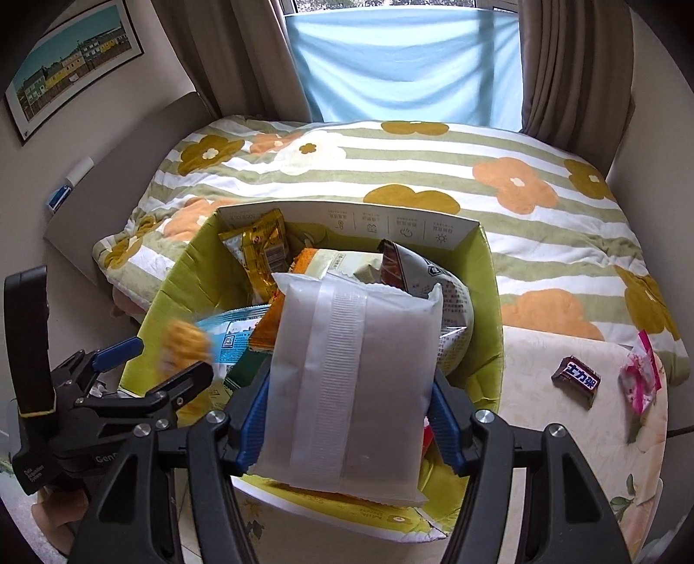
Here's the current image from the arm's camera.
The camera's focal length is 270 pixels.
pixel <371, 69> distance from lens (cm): 92.4
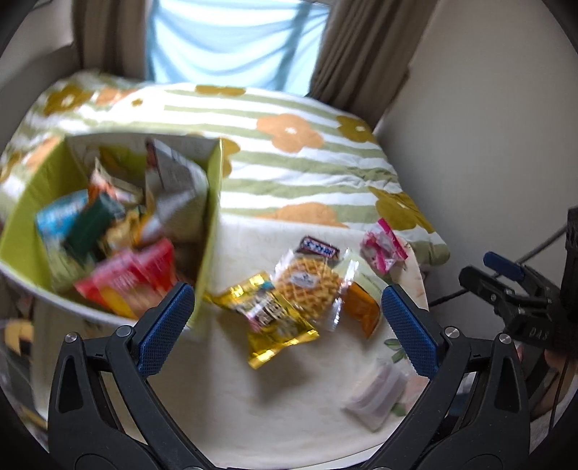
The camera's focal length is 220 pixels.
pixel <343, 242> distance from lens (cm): 41.8
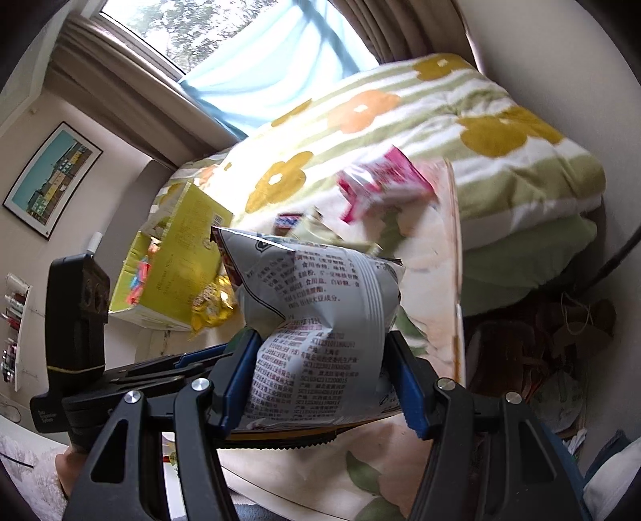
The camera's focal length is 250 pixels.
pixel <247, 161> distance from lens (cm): 103.6
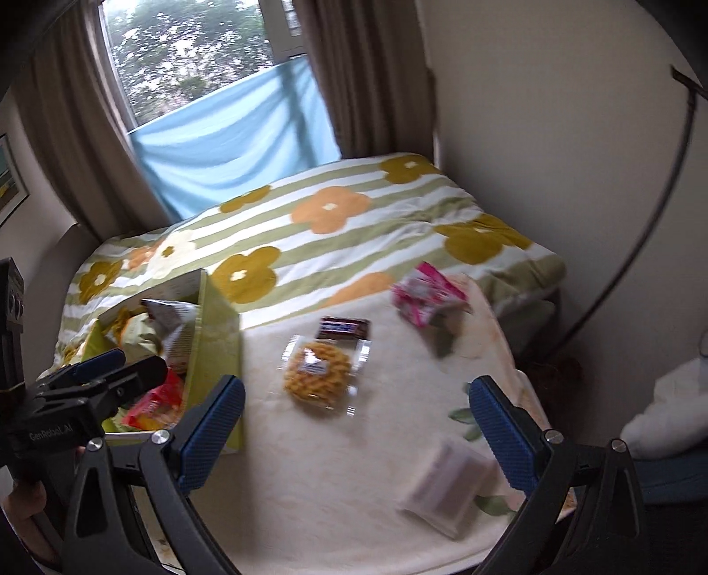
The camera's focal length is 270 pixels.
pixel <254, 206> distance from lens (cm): 104.8
